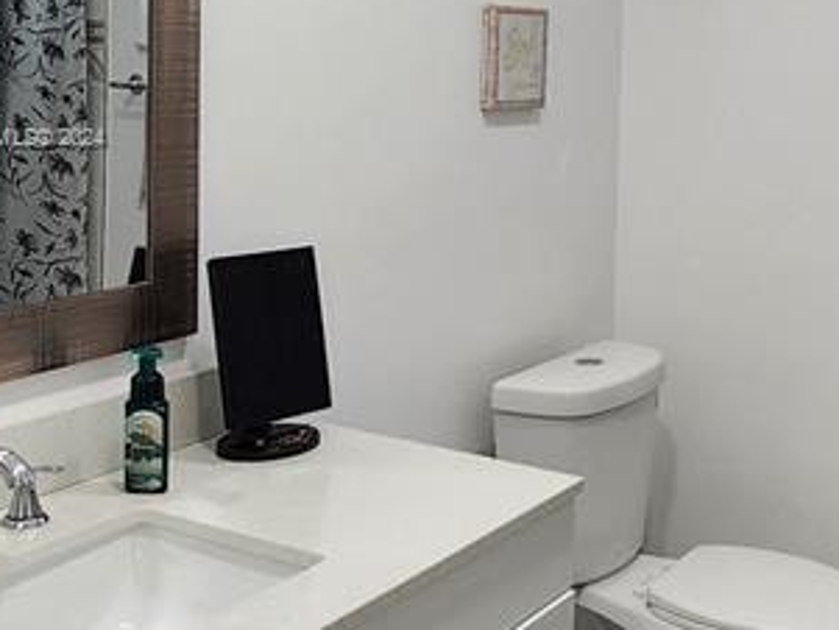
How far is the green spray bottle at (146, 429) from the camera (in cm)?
180.5
